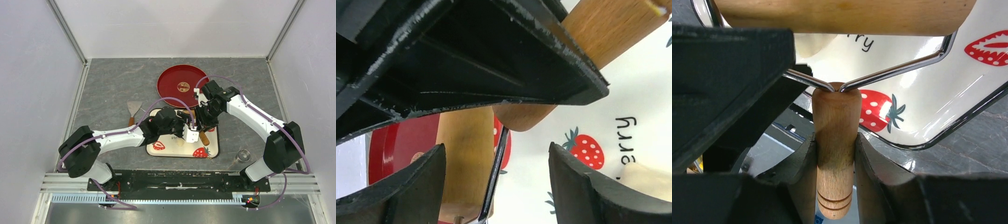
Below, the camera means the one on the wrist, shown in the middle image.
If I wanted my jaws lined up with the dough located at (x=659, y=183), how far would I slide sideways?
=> It comes to 110 mm right.
